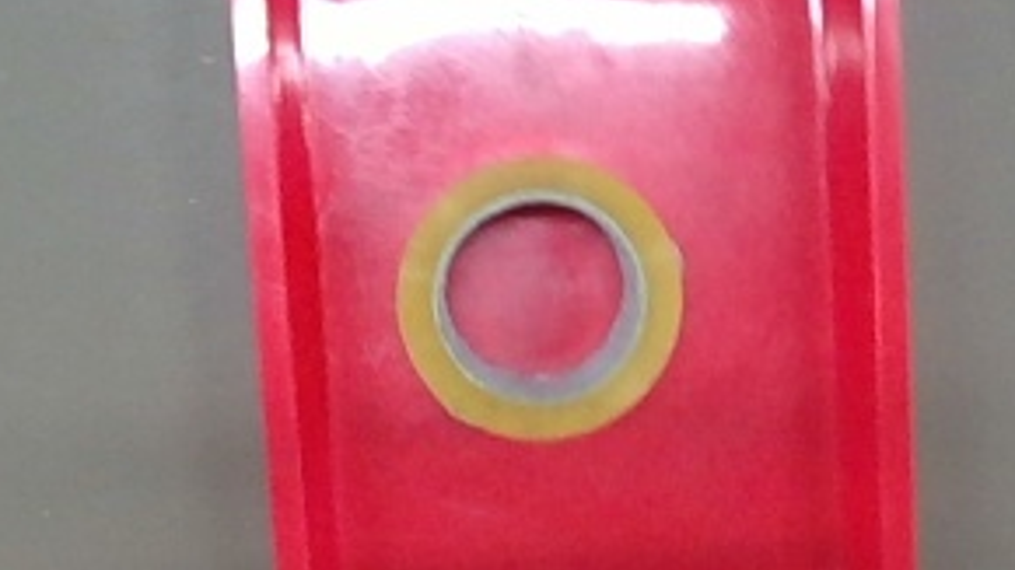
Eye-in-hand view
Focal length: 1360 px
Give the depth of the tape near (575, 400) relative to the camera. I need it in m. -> 0.553 m.
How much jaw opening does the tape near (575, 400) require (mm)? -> 117 mm.
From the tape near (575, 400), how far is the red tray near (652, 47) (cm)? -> 15.1 cm.
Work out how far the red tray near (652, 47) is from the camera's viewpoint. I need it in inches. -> 22.3 in.
